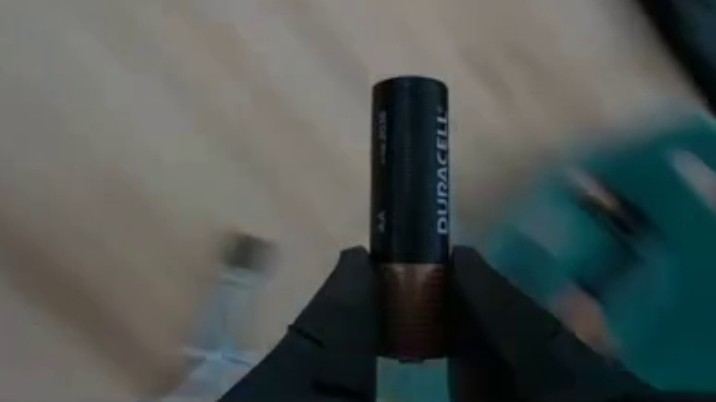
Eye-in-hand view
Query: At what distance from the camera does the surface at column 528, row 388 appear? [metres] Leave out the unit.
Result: 0.063
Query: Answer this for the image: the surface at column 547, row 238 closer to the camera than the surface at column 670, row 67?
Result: yes
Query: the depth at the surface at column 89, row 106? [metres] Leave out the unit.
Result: 0.193
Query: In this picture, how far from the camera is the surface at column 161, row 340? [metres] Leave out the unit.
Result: 0.202
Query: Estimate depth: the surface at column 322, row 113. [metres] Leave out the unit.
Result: 0.221
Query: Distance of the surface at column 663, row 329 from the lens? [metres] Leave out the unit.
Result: 0.254
